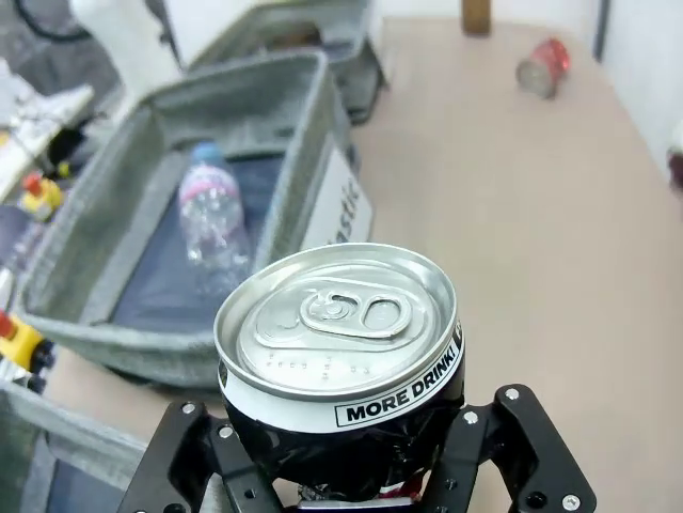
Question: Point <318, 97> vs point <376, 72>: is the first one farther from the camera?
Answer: No

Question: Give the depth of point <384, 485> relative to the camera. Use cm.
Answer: 9.2 cm

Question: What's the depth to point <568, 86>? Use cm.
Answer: 44.7 cm

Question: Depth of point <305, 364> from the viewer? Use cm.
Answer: 9.3 cm

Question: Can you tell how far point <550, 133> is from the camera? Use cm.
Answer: 38.5 cm

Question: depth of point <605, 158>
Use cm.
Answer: 34.9 cm

